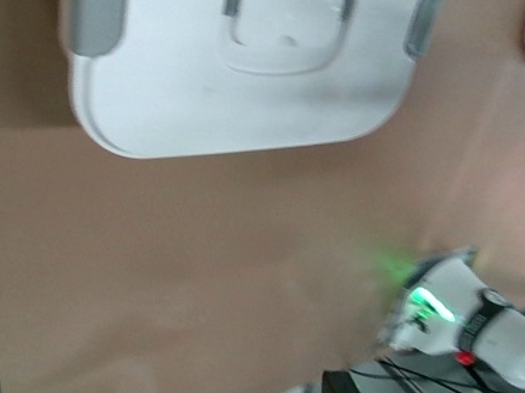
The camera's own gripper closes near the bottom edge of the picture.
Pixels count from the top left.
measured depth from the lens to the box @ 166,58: 15.5 inches
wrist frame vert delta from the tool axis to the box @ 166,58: 5.0 inches up
